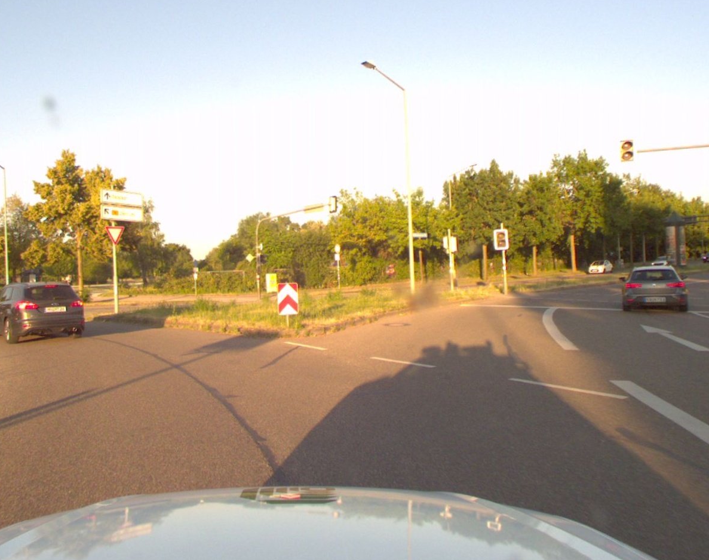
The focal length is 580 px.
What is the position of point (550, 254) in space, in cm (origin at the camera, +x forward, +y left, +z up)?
(7982, -2496, 334)

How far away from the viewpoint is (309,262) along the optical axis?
48.9 metres

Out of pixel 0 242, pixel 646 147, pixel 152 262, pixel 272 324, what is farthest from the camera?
pixel 152 262

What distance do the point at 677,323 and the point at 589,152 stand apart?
191 feet

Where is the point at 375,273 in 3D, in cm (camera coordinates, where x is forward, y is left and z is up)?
(5254, -152, 64)

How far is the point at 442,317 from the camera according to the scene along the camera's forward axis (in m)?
18.0

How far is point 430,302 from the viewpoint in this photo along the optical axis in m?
22.3

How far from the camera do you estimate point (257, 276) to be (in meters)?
47.2

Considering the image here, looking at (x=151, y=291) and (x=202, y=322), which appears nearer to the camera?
(x=202, y=322)

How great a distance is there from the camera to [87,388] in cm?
749

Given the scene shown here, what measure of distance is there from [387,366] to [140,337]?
7.66 m

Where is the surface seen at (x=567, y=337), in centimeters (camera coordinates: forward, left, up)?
(1274, -431, -116)

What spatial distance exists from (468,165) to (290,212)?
20834mm

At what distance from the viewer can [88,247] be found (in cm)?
3675

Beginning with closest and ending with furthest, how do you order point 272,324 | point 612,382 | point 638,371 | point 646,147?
1. point 612,382
2. point 638,371
3. point 272,324
4. point 646,147

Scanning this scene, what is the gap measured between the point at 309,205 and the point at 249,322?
21.4m

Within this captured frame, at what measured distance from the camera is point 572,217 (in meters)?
69.4

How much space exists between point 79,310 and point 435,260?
47.6m

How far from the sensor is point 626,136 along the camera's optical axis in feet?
76.1

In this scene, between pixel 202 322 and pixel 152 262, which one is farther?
pixel 152 262

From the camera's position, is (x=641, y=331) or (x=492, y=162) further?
(x=492, y=162)

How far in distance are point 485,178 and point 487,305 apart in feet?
110

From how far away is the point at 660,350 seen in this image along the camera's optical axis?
10.8 metres
